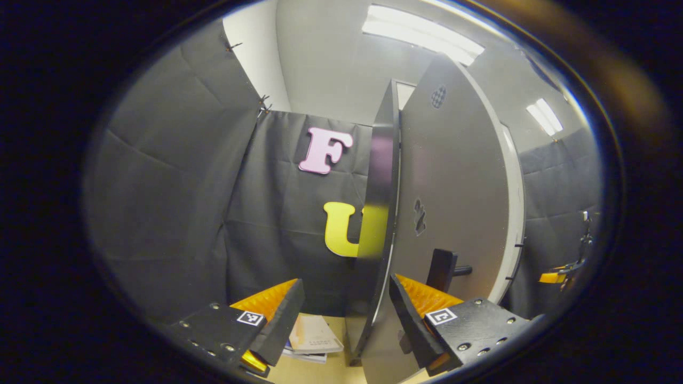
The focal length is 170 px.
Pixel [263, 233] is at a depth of 0.82 m.
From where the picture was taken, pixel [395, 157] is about 0.38 m away.
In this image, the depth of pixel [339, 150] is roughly 1.04 m.
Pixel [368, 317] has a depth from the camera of 0.30 m.
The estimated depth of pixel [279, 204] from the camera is 0.88 m.
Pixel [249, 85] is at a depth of 0.81 m.
